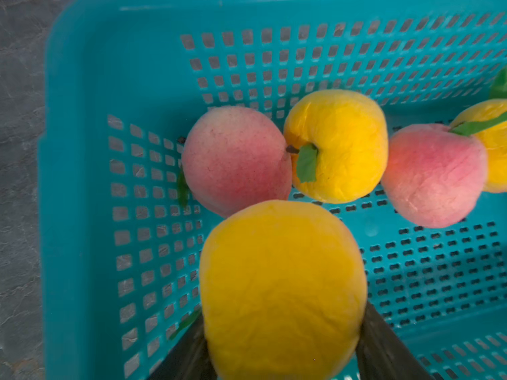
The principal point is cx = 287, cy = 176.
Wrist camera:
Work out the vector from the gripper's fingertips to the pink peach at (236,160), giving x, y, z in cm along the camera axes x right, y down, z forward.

-2.9, -6.2, 3.3

